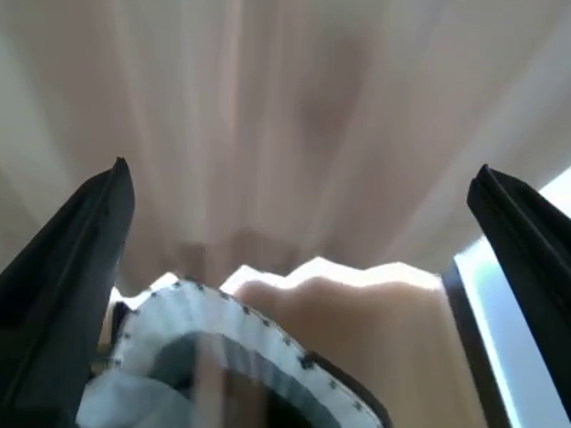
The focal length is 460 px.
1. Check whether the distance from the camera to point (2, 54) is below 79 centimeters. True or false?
true
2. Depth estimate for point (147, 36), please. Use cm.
about 45.7 centimeters
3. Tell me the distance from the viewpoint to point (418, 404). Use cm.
about 103.6 centimeters
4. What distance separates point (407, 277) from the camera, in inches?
about 45.5 inches
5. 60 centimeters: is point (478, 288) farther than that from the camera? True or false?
true
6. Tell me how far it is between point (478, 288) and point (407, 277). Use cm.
about 16.4 centimeters
